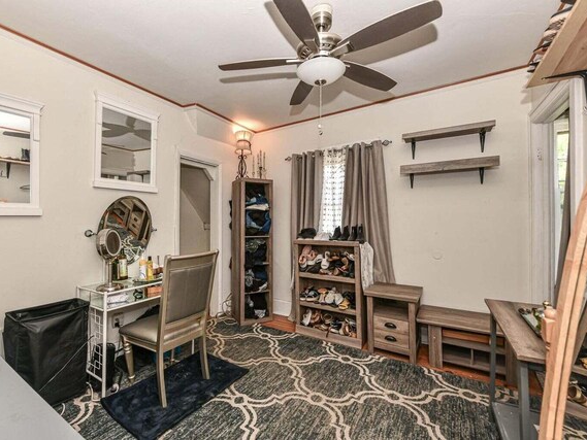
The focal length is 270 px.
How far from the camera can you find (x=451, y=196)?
283 centimetres

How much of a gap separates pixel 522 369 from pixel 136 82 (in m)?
3.48

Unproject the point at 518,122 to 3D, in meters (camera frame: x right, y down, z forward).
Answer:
(2.01, -0.88, 2.58)

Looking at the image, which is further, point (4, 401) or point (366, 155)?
point (366, 155)

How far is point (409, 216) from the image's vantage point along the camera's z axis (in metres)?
3.02

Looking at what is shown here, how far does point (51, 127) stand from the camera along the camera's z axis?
6.69 feet

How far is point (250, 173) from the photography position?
13.4 feet

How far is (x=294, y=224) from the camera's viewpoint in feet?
11.7

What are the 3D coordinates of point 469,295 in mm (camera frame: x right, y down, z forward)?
(1689, 726, 2736)

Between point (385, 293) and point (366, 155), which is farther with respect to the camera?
point (366, 155)

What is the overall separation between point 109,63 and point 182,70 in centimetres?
59

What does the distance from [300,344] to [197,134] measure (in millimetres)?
2697

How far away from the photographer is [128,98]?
2.59 metres

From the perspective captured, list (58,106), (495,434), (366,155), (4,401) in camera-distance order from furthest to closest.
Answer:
(366,155)
(58,106)
(495,434)
(4,401)

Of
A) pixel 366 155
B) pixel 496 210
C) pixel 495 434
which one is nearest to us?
pixel 495 434

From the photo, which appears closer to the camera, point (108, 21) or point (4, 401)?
point (4, 401)

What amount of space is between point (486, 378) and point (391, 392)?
85 cm

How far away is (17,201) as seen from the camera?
6.11 ft

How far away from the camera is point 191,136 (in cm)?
324

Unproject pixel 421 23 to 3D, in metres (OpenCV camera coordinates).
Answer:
(0.62, -0.95, 1.37)

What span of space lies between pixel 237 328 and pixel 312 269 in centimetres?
116

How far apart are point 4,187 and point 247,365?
2.29 meters

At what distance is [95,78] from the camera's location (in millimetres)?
2329
